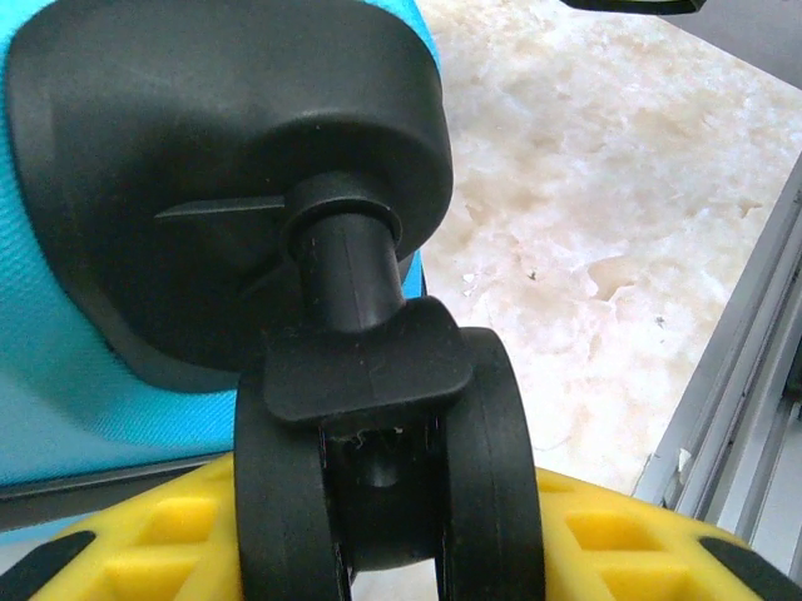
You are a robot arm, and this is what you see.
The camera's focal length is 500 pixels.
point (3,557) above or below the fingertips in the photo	below
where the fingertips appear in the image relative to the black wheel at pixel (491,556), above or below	above
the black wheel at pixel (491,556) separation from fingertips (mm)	33
